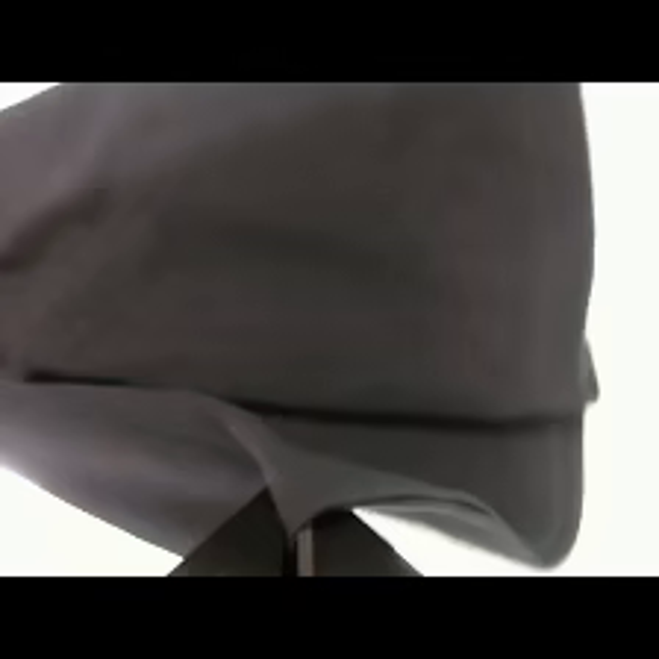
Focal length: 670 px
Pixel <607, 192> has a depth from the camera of 197 mm.
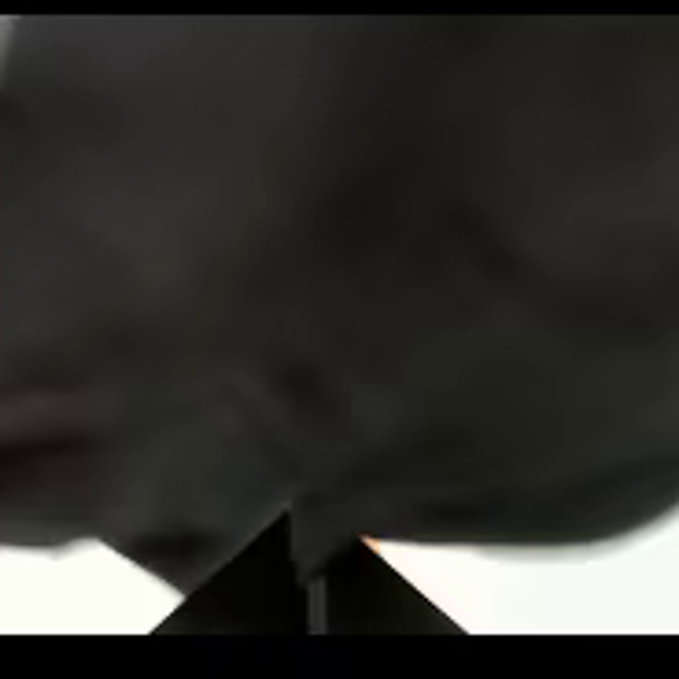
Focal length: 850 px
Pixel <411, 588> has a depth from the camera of 149 mm.
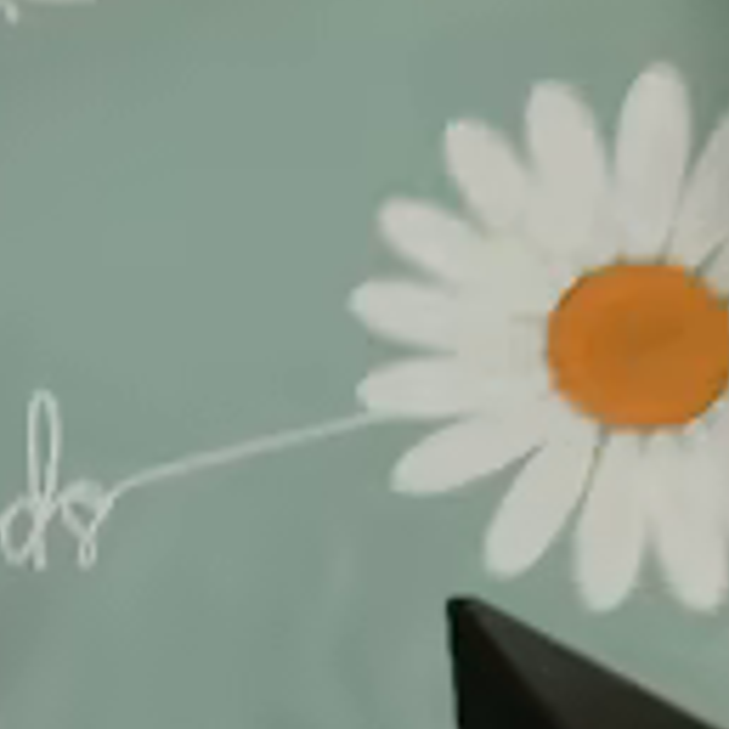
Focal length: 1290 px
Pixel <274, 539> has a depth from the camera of 315 mm.
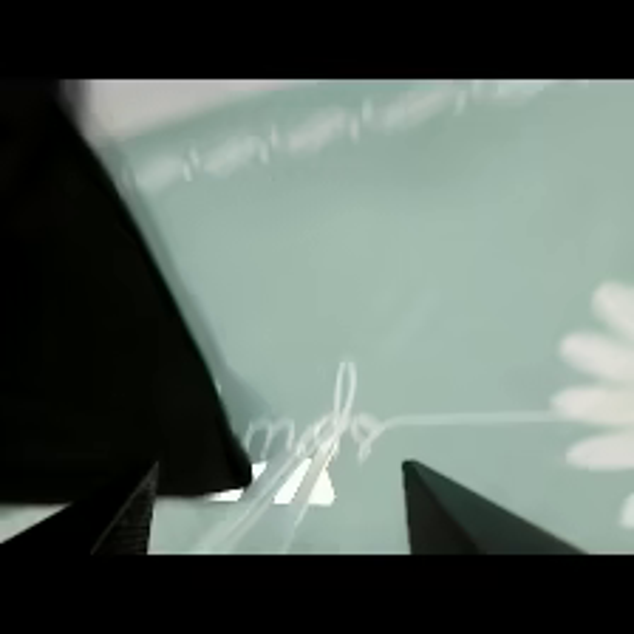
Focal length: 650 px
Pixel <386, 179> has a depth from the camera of 222 mm.
